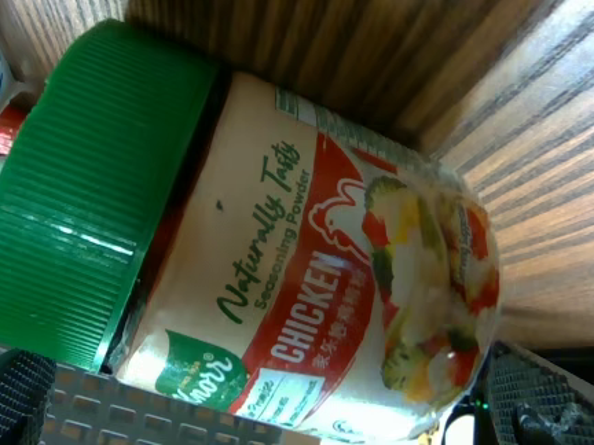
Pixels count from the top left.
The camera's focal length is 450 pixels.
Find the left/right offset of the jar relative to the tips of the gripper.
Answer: 0.5 cm left
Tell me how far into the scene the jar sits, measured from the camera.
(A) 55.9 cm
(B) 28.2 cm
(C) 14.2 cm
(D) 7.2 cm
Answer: D
